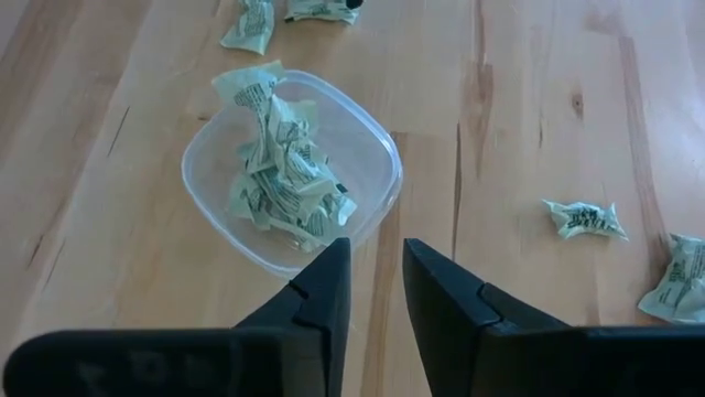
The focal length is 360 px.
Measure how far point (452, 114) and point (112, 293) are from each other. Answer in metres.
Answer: The distance is about 0.227 m.
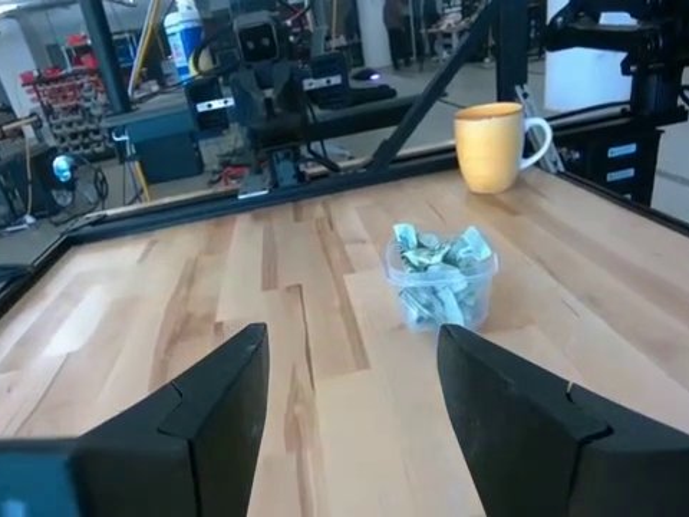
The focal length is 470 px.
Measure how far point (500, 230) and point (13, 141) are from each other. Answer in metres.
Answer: The distance is about 4.097 m.
